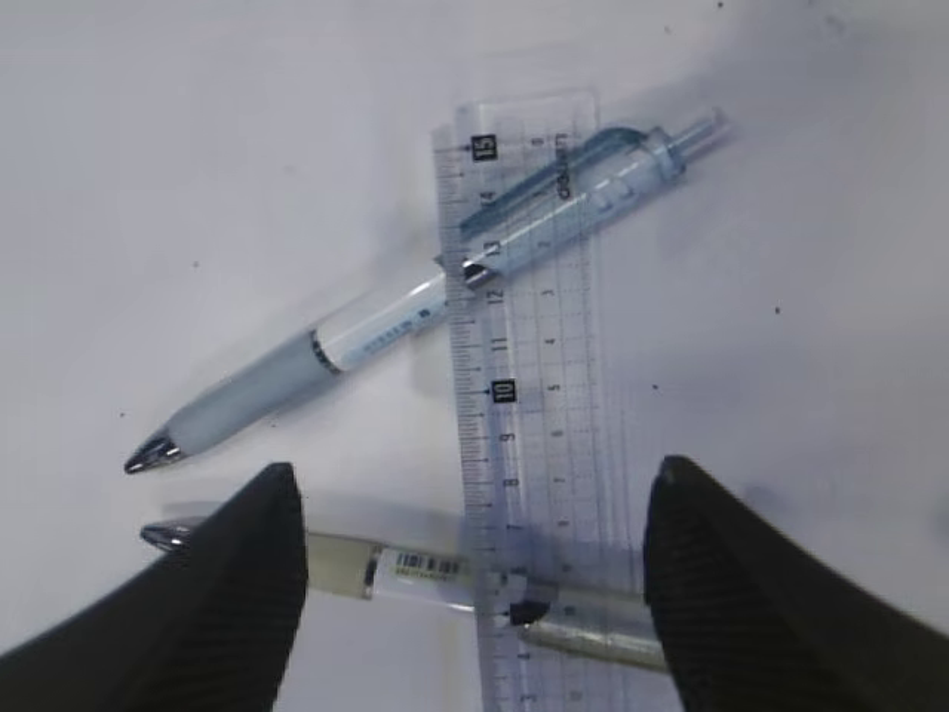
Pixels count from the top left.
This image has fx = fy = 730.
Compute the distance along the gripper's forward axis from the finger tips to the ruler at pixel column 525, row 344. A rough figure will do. approximately 45 millimeters
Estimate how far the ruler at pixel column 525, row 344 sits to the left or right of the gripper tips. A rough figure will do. 13 millimeters to the right
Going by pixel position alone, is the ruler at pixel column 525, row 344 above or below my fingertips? above
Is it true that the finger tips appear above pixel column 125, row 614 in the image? yes
